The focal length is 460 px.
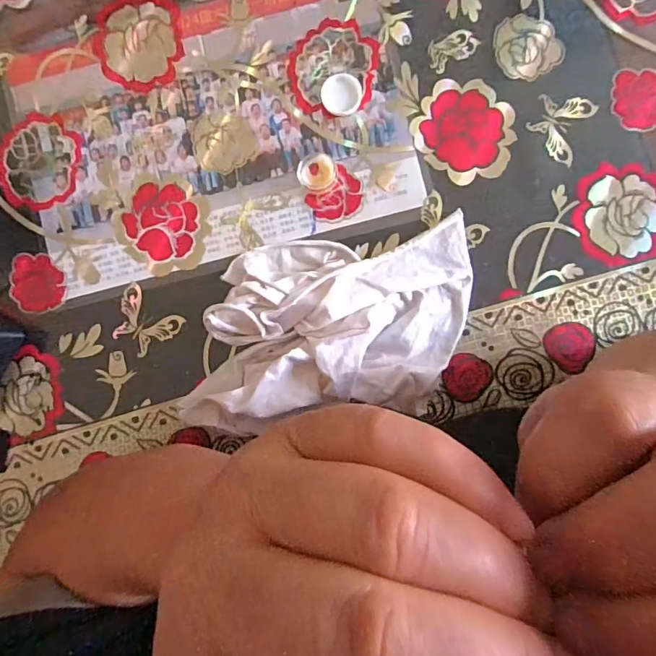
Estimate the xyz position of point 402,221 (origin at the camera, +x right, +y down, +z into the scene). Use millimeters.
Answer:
(57, -83, 355)

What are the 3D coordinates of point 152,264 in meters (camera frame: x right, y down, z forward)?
(-0.139, -0.050, 0.362)

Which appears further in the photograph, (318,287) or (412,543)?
(318,287)

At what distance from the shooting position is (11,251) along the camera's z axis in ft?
1.21

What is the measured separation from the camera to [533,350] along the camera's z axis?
1.125ft

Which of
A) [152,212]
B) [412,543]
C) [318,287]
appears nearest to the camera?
[412,543]

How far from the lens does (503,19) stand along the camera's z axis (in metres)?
0.35

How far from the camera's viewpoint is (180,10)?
0.37 metres

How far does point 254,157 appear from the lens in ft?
1.18

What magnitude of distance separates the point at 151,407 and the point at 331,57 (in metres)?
0.31

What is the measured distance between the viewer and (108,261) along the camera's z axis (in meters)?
0.36

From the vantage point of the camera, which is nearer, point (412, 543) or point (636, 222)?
point (412, 543)

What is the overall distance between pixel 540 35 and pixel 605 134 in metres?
0.09

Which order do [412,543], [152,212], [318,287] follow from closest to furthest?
[412,543]
[318,287]
[152,212]

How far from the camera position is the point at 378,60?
358mm

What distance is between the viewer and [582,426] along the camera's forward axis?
9.6cm

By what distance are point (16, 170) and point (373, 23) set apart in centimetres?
30.7

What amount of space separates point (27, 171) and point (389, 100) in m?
0.29

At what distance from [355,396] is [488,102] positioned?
0.817ft

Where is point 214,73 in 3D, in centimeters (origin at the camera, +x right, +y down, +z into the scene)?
(-9.1, -20.3, 36.4)

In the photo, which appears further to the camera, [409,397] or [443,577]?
[409,397]

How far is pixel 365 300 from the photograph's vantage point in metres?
0.33
